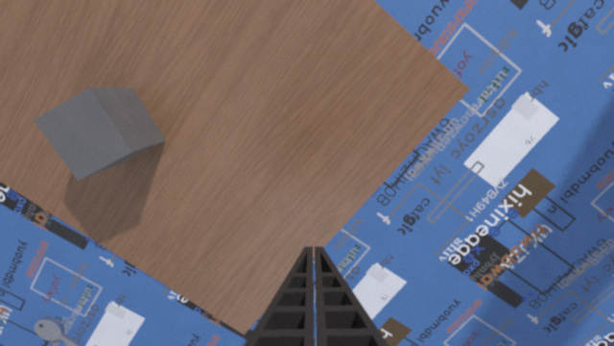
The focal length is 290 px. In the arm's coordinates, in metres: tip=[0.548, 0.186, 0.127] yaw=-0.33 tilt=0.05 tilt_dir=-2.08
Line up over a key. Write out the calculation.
Key: pixel (53, 331)
Going straight down, the gripper lands at: (313, 208)
Offset right in the picture ≈ -0.226 m
Offset up in the picture ≈ -0.110 m
Picture right, in the arm's axes = (cos(yaw), sin(yaw)) = (cos(-0.33), sin(-0.33)) = (0.946, -0.324)
Picture up, in the arm's axes = (-sin(yaw), cos(yaw)) = (0.324, 0.946)
Move = offset right × picture right + offset up × picture up = -0.226 × (0.946, -0.324) + (-0.110) × (0.324, 0.946) = (-0.249, -0.031) m
Goal = tip + move = (0.548, 0.186) + (-0.249, -0.031) = (0.299, 0.155) m
Distance to move = √((-0.249)² + (-0.031)²) = 0.251 m
Lined up before moving (within 0.02 m)? 0.251 ≥ 0.02, so no
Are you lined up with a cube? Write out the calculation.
Cube: pixel (100, 130)
Going straight down, the gripper lands at: (313, 208)
Offset right in the picture ≈ -0.118 m
Offset up in the picture ≈ 0.065 m
Picture right, in the arm's axes = (cos(yaw), sin(yaw)) = (cos(-0.33), sin(-0.33)) = (0.946, -0.324)
Picture up, in the arm's axes = (-sin(yaw), cos(yaw)) = (0.324, 0.946)
Move = offset right × picture right + offset up × picture up = -0.118 × (0.946, -0.324) + 0.065 × (0.324, 0.946) = (-0.091, 0.100) m
Goal = tip + move = (0.548, 0.186) + (-0.091, 0.100) = (0.457, 0.286) m
Distance to move = √((-0.091)² + 0.100²) = 0.135 m
Lined up (within 0.02 m)? 0.135 ≥ 0.02, so no
